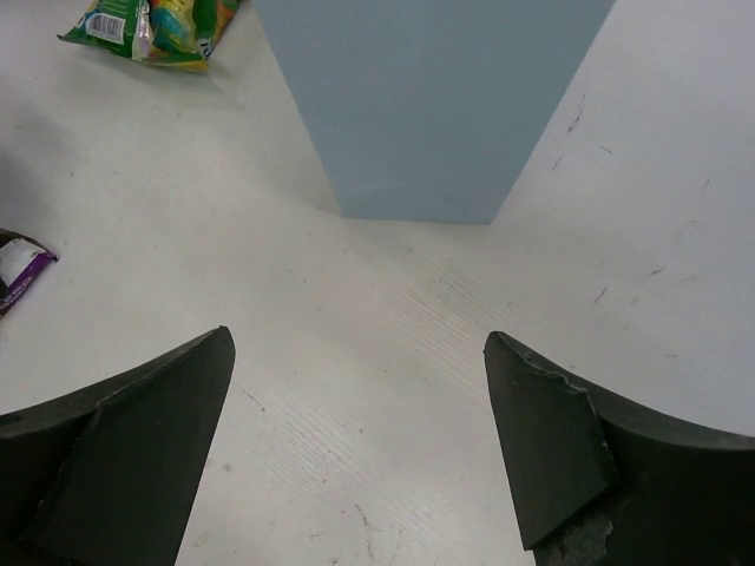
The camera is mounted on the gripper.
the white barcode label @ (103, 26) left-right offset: 208 mm left
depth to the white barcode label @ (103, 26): 353 mm
